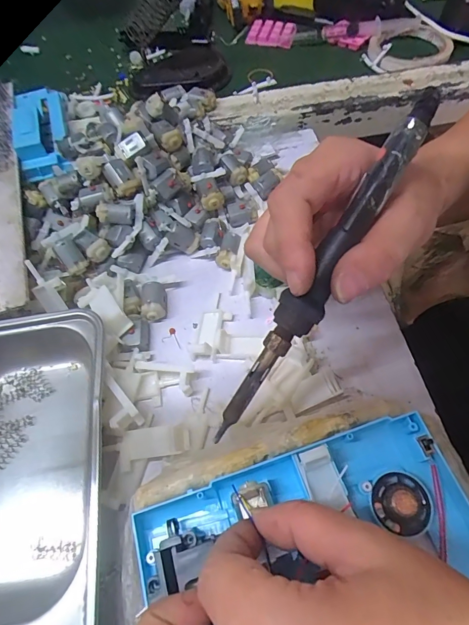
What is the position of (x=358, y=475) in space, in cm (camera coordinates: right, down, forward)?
(6.8, 9.0, 20.8)

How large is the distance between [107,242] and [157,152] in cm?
8.5

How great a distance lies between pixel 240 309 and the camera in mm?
293

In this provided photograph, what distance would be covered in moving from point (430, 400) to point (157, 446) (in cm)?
18.3

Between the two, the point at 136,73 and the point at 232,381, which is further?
the point at 136,73

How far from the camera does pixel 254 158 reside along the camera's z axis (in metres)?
0.370

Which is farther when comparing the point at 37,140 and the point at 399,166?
the point at 37,140

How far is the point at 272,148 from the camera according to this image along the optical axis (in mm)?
375

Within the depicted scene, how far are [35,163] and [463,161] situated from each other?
0.346 metres

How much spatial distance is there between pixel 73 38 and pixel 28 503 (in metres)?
0.523

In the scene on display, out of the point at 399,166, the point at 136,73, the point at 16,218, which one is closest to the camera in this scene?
the point at 399,166

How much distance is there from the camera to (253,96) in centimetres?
39.3

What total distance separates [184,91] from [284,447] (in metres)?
0.380

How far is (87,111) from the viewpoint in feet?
1.342

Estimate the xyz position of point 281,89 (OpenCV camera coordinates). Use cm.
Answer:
(5.2, -24.4, 40.3)

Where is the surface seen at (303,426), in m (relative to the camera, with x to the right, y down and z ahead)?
(0.039, 0.063, 0.209)

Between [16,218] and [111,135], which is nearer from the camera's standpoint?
[16,218]

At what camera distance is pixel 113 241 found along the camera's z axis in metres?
0.296

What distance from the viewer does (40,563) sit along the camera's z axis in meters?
0.214

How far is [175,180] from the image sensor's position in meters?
0.306

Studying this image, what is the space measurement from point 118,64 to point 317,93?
0.258m

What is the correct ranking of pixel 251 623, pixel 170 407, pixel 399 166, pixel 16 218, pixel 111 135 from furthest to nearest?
pixel 111 135, pixel 16 218, pixel 170 407, pixel 399 166, pixel 251 623

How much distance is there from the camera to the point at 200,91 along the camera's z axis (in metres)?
0.386
